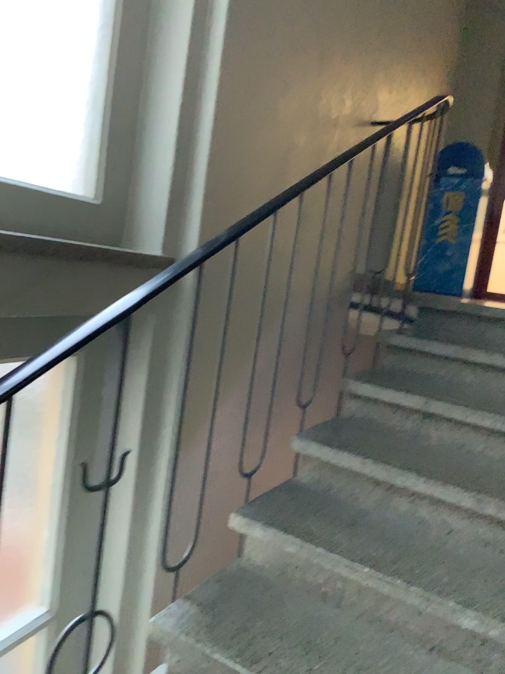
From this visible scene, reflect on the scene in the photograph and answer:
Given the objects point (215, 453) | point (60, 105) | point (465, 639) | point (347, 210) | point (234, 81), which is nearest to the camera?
point (465, 639)

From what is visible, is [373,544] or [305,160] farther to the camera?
[305,160]

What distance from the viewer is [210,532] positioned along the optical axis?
220 cm

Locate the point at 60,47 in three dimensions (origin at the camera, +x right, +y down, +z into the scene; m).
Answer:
(-0.48, -0.71, 1.41)

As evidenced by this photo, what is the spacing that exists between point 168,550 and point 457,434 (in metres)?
1.05

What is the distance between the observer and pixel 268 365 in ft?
8.03

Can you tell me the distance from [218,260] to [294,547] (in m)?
0.94

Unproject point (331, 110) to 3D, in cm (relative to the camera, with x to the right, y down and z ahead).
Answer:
(37, -101, 258)

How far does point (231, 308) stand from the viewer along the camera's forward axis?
2010mm

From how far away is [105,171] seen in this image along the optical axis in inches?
65.3

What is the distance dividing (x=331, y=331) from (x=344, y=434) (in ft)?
4.02

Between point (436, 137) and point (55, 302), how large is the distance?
7.61ft

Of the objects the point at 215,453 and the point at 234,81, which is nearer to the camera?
the point at 234,81

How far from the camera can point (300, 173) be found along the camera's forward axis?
238 centimetres

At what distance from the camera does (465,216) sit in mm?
4051

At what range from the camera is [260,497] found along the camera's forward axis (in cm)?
174

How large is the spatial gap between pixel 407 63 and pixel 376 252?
1.21m

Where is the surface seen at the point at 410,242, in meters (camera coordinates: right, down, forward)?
(0.75, -0.41, 2.67)

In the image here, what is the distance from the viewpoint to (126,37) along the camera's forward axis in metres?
1.62

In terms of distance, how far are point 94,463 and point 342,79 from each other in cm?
209

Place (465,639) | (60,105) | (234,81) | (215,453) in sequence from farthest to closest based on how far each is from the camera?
(215,453) > (234,81) > (60,105) > (465,639)

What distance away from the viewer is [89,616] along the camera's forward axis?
1.20 m

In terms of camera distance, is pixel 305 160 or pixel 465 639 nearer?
pixel 465 639
